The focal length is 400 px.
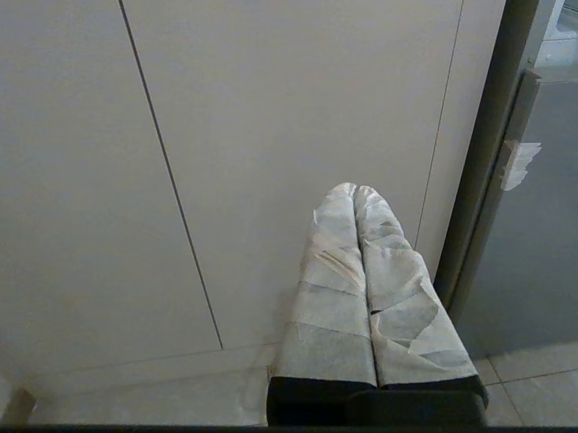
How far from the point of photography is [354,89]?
612 mm

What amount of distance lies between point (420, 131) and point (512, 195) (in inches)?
7.55

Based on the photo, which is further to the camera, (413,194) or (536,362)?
(536,362)

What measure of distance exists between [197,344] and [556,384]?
0.94m

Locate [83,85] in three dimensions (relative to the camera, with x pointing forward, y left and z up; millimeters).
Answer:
(555, 274, 175)

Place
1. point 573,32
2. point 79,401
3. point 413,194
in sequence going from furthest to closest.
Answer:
1. point 79,401
2. point 413,194
3. point 573,32

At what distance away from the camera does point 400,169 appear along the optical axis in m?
0.72

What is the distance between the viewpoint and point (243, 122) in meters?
0.62

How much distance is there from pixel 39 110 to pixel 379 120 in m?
0.50

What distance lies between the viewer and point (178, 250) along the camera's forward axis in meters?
0.77

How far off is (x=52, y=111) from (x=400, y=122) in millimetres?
519

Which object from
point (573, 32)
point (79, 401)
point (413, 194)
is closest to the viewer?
point (573, 32)

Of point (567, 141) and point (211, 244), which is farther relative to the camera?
point (211, 244)

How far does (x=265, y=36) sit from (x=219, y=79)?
0.09m

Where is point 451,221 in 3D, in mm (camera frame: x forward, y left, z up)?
(841, -351, -11)

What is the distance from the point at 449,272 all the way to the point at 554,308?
0.30 metres

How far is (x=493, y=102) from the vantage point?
63.9 cm

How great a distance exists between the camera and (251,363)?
106.4 centimetres

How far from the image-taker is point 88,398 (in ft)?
3.41

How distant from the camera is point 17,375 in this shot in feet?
3.14

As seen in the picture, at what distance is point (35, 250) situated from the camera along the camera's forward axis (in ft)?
2.37

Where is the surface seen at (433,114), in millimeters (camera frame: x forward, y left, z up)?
(659, -242, 172)

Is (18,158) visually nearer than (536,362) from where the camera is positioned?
Yes
